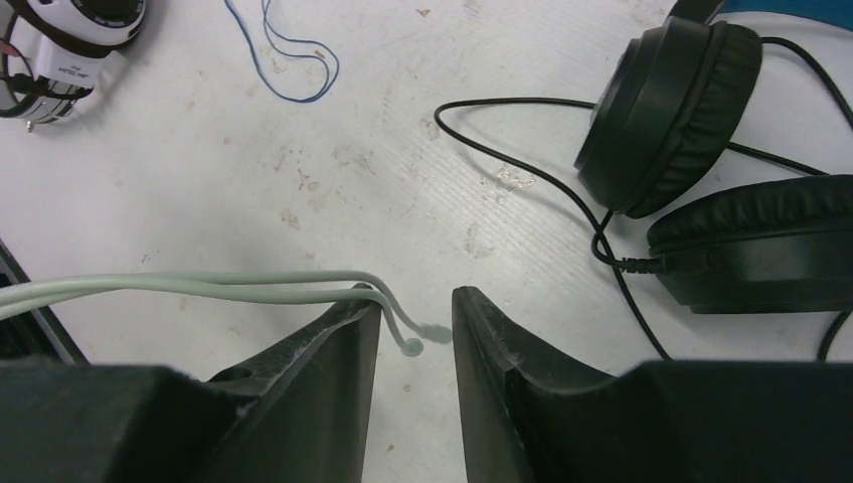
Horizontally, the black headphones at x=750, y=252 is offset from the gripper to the right.
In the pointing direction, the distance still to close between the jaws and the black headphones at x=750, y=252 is three centimetres.
